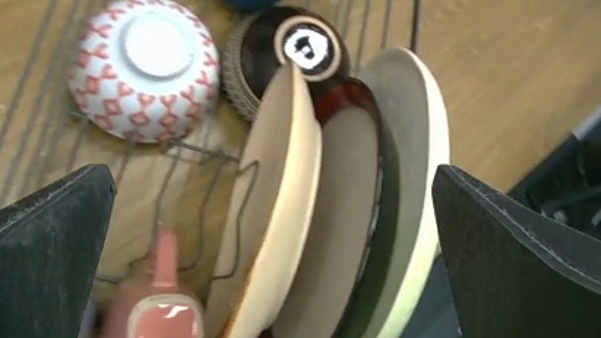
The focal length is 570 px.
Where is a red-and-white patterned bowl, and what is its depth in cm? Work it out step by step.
Location: (142, 81)
Opposite edges: (123, 138), (171, 2)
Size in pixels = sqrt((171 - 123)^2 + (138 - 2)^2) = 144 px
Actual size ≈ 10.8 cm
Depth = focal length * actual size / size in pixels = 570 * 10.8 / 144 = 42.8 cm
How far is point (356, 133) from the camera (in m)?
0.367
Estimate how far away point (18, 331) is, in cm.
9.9
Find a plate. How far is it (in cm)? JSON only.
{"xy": [269, 267], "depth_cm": 28.3}
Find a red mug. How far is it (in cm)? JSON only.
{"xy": [152, 325], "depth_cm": 31.9}
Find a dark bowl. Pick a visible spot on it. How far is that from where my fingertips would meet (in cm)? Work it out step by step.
Where the fingertips would meet: pixel (270, 174), depth ≈ 14.9 cm
Dark bowl: pixel (282, 32), depth ≈ 44.0 cm
Ahead = object depth - fingertip depth = 44.0 - 14.9 = 29.1 cm
Right of the fingertips ≈ -0.3 cm
Down from the fingertips ≈ -7.2 cm
Straight-line distance = sqrt(ahead^2 + right^2 + down^2) = sqrt(29.1^2 + (-0.3)^2 + (-7.2)^2) = 30.0 cm
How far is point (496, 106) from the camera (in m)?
0.611
